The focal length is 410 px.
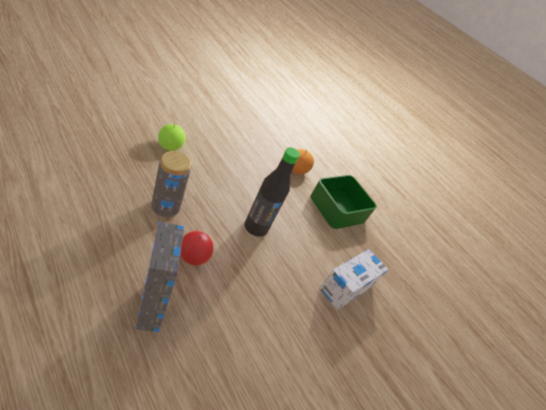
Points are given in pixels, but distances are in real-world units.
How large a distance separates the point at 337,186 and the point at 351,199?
51 millimetres

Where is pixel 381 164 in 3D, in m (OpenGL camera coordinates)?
(0.345, 0.130, -1.319)

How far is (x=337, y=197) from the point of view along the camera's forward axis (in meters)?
1.123

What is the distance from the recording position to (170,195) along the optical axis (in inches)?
32.28

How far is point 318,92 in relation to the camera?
151.4 centimetres

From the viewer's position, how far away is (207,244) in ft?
2.581

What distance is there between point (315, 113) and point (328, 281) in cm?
72.4

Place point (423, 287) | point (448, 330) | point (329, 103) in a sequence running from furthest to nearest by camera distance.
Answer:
point (329, 103), point (423, 287), point (448, 330)

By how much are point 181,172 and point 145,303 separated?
0.887 feet

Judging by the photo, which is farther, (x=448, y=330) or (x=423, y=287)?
(x=423, y=287)

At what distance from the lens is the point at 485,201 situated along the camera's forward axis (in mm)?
1372

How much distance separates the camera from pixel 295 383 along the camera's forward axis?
2.383 feet

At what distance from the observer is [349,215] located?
1.011 m

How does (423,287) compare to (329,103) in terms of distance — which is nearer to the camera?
(423,287)

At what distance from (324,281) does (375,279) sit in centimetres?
11.0

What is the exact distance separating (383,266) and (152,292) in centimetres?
51.3

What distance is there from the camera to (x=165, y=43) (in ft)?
4.562

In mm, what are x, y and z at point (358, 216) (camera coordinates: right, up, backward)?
(215, -28, -1039)

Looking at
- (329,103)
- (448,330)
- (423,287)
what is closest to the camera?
(448,330)

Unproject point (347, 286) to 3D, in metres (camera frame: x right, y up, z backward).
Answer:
(0.147, -0.163, -0.826)

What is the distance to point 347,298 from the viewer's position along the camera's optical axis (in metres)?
0.838

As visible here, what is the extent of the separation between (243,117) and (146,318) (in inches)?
29.36

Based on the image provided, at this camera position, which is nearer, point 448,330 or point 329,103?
point 448,330
